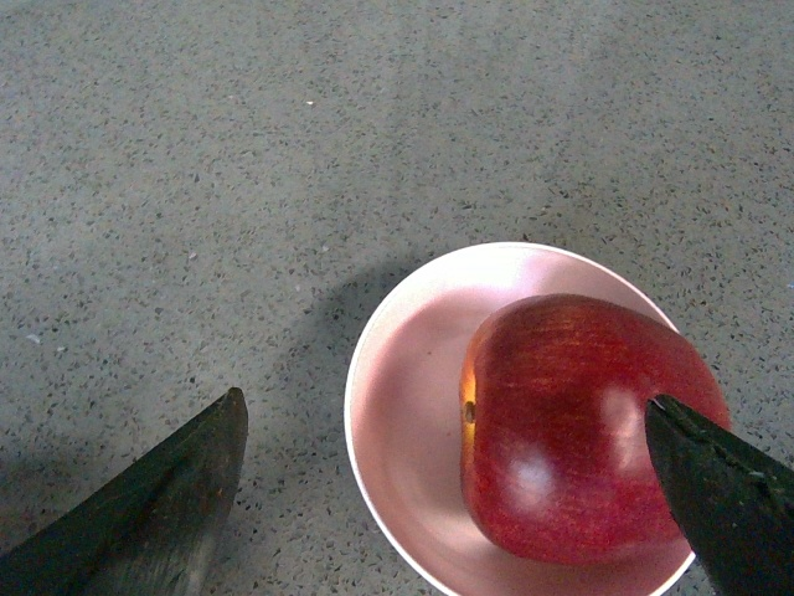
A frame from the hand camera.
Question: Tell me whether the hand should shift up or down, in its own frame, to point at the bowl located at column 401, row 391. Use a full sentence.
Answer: In the gripper's frame, pointing straight at the bowl located at column 401, row 391 requires the gripper to move down.

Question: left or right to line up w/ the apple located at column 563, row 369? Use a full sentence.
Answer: With respect to the fingers, the apple located at column 563, row 369 is located on the right.

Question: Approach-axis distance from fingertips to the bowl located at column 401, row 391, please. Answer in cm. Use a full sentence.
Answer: In the pointing direction, the distance still to close between the jaws and the bowl located at column 401, row 391 is 7.5 cm.

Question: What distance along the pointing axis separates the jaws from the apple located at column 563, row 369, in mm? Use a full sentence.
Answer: The fingertips would come level with the apple located at column 563, row 369 after a forward move of 25 mm.

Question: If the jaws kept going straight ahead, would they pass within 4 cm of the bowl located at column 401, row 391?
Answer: No

